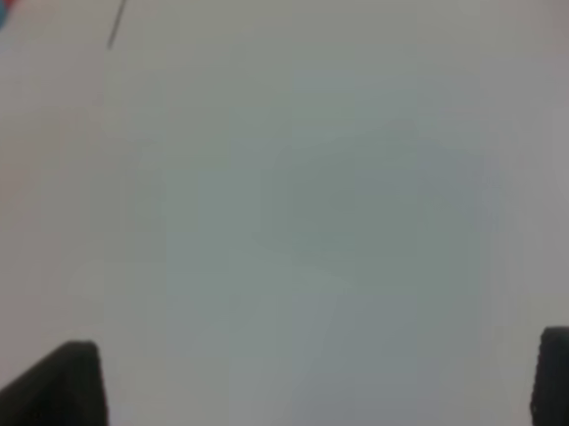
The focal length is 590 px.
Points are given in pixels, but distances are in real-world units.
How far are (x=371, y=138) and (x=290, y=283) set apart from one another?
0.521 feet

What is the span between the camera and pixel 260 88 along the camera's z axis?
544 millimetres

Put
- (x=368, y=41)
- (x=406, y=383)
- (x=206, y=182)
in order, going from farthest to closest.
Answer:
1. (x=368, y=41)
2. (x=206, y=182)
3. (x=406, y=383)

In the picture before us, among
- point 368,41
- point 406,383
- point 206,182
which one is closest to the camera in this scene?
point 406,383

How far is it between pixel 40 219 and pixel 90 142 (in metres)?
0.08

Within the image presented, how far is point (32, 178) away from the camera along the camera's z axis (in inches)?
18.74

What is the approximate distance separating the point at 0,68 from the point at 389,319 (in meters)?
0.42

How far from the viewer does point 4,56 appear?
574mm

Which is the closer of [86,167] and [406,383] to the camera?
[406,383]

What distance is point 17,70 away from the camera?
56.2 cm

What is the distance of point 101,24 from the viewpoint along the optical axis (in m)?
0.61

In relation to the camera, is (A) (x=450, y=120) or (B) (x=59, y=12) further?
(B) (x=59, y=12)

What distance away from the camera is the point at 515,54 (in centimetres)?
57.3

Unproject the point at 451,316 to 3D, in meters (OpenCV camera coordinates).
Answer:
(0.111, 0.069, 0.396)

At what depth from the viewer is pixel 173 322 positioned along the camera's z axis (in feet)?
1.29

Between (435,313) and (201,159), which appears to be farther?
(201,159)

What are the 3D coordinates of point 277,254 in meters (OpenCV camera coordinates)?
(-0.005, 0.030, 0.428)

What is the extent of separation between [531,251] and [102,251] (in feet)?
1.01

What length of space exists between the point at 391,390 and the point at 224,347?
10.8 cm

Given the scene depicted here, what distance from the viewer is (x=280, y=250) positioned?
1.414 ft

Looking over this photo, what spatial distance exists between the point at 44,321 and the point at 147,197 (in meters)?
0.12

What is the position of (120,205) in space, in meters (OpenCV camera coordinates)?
(-0.125, -0.006, 0.458)

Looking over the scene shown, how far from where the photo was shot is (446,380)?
1.208 ft
